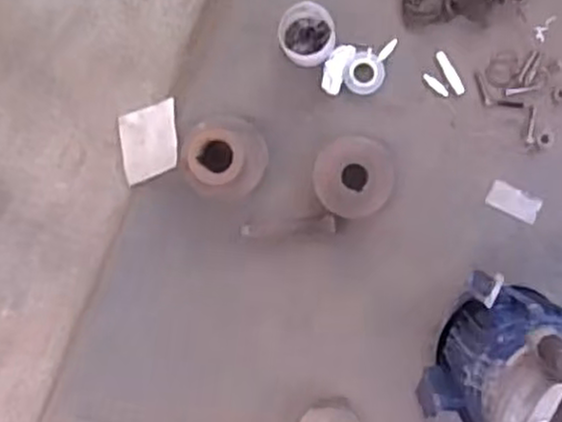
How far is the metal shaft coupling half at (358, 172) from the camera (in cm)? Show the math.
Endpoints: (353, 135), (353, 220)
Real size ~ 12.2 cm
Size in the image = 220 - 135 = 85 px
Focal length ~ 760 px
Distance = focal length * real size / size in the image = 760 * 12.2 / 85 = 109.1 cm
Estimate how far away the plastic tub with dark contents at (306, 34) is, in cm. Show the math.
Endpoints: (306, 1), (306, 67)
Real size ~ 9.6 cm
Size in the image = 67 - 1 = 66 px
Distance = focal length * real size / size in the image = 760 * 9.6 / 66 = 110.5 cm
